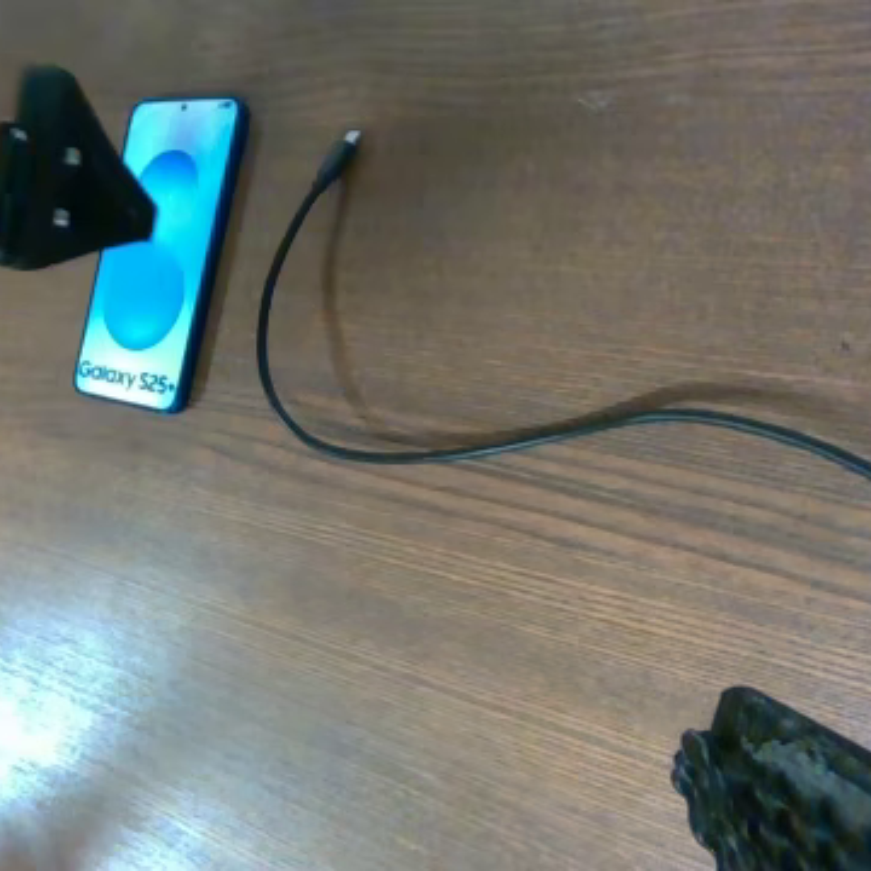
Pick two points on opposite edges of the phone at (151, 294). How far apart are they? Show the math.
Real size ~ 15.8 cm
Edges: (128, 402), (193, 99)
Apparent size = sqrt((193 - 128)**2 + (402 - 99)**2) = 310 px
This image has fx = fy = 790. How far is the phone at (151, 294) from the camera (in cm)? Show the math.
Distance = focal length * real size / apparent size = 790 * 15.8 / 310 = 40.3 cm
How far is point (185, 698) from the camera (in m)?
0.370
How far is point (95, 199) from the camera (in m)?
0.286
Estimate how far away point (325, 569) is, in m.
0.342
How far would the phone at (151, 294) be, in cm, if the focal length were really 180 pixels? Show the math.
Distance = focal length * real size / apparent size = 180 * 15.8 / 310 = 9.2 cm
